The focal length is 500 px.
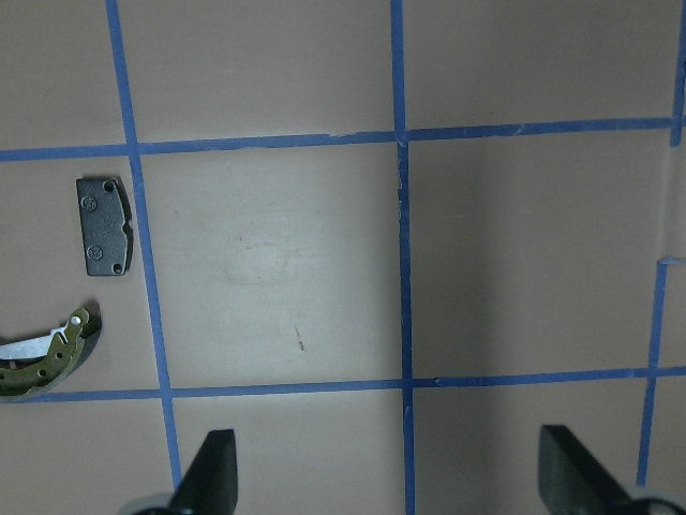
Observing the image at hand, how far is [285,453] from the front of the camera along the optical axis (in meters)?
0.51

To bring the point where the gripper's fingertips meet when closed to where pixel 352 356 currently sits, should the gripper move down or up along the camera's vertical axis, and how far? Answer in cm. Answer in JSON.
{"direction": "down", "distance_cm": 3.8}

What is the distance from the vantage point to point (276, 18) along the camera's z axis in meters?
0.42

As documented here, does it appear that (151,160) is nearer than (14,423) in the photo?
Yes

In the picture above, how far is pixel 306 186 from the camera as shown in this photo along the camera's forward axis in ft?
1.48

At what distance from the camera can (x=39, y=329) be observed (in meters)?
0.48

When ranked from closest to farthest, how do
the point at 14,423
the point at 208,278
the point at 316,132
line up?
1. the point at 316,132
2. the point at 208,278
3. the point at 14,423

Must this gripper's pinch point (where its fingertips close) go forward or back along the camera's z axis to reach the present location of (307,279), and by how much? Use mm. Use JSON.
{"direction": "forward", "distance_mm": 309}

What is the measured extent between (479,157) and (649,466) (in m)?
0.37

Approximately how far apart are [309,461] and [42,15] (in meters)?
0.48

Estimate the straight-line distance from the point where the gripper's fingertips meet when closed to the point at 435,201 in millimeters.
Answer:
319

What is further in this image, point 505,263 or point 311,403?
point 311,403

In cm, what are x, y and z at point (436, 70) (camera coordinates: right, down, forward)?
(7.8, -16.3, 42.7)

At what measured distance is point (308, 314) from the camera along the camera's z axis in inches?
18.76

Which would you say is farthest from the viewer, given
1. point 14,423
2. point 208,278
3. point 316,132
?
point 14,423

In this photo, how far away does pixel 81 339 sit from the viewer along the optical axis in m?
0.46

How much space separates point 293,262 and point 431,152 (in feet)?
0.53

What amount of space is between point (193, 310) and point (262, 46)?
0.813 ft

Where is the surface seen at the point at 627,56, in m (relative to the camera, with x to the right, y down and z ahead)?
(0.241, -0.174, 0.424)

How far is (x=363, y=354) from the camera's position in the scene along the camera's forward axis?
485mm

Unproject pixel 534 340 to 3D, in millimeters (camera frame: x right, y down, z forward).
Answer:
(182, 78, 481)

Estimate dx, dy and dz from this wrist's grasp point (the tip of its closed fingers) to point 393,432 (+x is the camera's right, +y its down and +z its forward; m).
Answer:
(0.036, 0.118, 0.343)

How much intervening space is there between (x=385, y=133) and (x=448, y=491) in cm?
37.0

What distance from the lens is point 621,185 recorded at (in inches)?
17.63

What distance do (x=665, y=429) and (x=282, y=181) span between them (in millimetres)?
454

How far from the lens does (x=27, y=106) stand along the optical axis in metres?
0.44

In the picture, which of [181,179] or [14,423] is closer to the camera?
[181,179]
